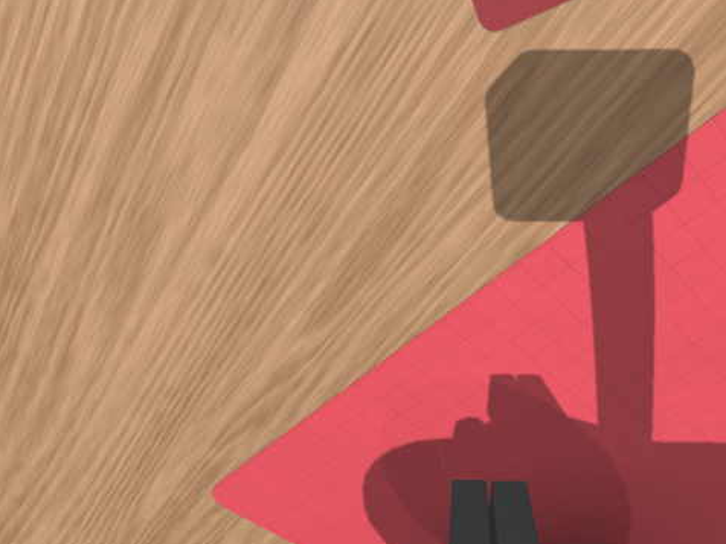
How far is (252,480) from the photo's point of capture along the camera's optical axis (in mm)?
201

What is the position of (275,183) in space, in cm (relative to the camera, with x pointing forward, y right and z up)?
(13.9, -2.0, 2.0)

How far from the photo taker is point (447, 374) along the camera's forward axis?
0.545ft

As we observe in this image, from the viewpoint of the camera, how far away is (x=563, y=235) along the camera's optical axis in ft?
0.452

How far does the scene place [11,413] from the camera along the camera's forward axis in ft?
0.633

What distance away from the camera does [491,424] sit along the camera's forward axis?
17.6 centimetres

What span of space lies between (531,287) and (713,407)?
2.75 inches

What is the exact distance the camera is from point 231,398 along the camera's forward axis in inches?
7.09

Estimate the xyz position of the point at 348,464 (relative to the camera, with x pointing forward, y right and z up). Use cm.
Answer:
(19.2, -0.5, -6.2)

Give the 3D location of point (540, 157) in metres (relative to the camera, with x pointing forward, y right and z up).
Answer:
(0.128, 0.038, 0.025)

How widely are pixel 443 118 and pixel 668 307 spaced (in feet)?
0.247

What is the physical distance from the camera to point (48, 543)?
235 mm

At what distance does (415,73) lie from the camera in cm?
12.2

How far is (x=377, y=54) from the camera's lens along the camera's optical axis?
0.120 m
